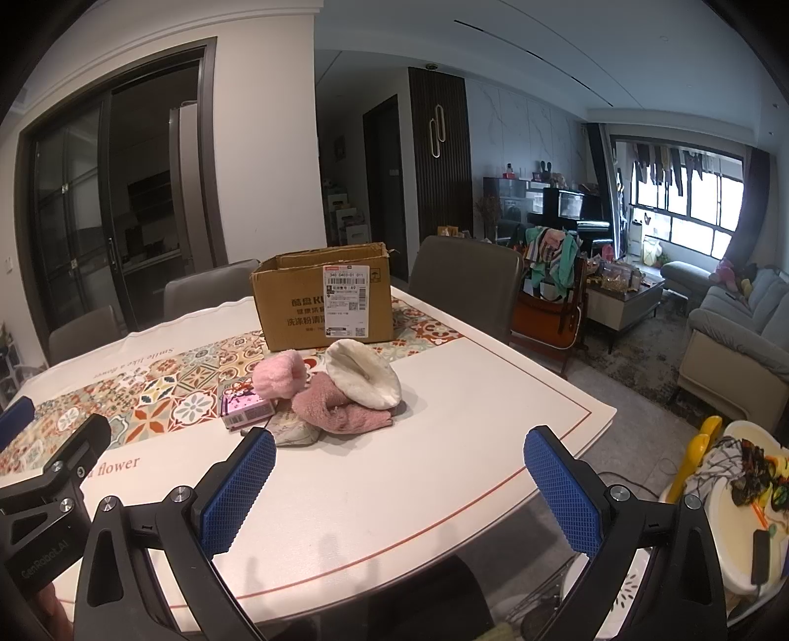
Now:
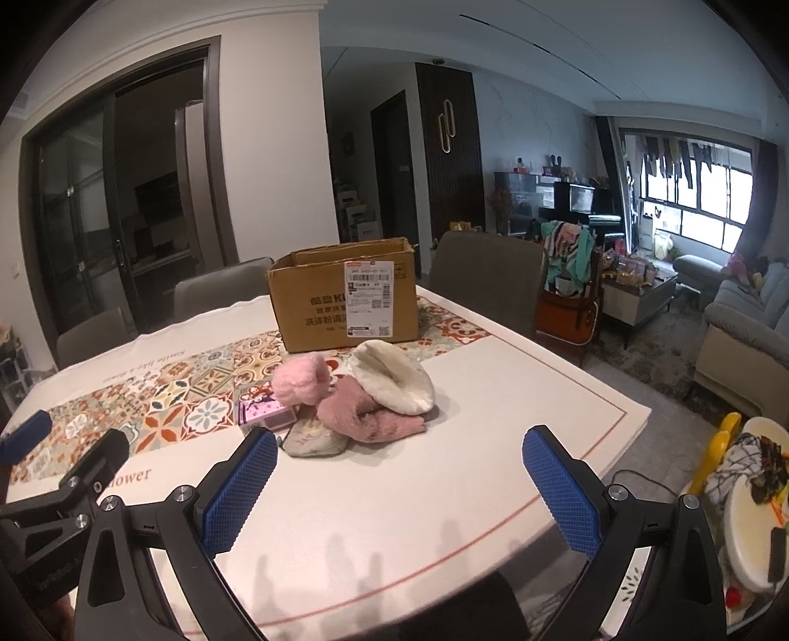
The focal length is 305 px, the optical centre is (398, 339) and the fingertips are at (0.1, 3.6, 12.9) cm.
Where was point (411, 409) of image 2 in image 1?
[378, 404]
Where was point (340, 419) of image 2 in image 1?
[311, 411]
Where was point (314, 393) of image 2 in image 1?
[290, 387]
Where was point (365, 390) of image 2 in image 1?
[336, 386]
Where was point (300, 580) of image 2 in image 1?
[274, 559]
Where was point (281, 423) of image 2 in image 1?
[260, 416]
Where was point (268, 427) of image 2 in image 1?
[249, 419]
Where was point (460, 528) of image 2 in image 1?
[421, 515]
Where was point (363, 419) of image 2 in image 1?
[332, 411]
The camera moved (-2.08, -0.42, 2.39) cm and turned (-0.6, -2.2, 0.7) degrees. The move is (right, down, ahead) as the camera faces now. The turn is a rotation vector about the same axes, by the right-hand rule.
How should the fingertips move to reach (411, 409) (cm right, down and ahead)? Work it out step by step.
In image 1: (378, 404)
Lens distortion: small
Corrected for the turn = (378, 404) rotated by (0.6, 2.2, -0.7) degrees = (391, 401)
Disparity in x = 391 - 411 = -20 px
Pixels from centre = 391 - 398 = -7 px
Depth = (focal length * move right - pixels from centre * move ahead) / disparity = (305 * (-2.08) - (-7) * 2.39) / (-20) = (-634.4 - (-16.73)) / (-20) = -617.67 / (-20) = 30.9 cm
Right of the camera = (x - centre x) * depth / focal length = (411 - 398) * 30.9 / 305 = 1.3 cm
Down from the camera = (y - centre y) * depth / focal length = (409 - 339) * 30.9 / 305 = 7.1 cm
Offset = (right, down, depth) - fingertips = (1.3, 7.1, 30.9) - (0.1, 3.6, 12.9) = (1.2, 3.5, 18.0) cm
Would the fingertips close on that exact spot? no
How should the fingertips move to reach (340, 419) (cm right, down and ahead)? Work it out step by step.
In image 1: (311, 411)
Lens distortion: too large to triangulate
Depth ≈ 27.1 cm
Right of the camera ≈ -5.4 cm
Down from the camera ≈ 7.3 cm
Offset = (right, down, depth) - fingertips = (-5.4, 7.3, 27.1) - (0.1, 3.6, 12.9) = (-5.5, 3.7, 14.2) cm
Would the fingertips close on that exact spot? no
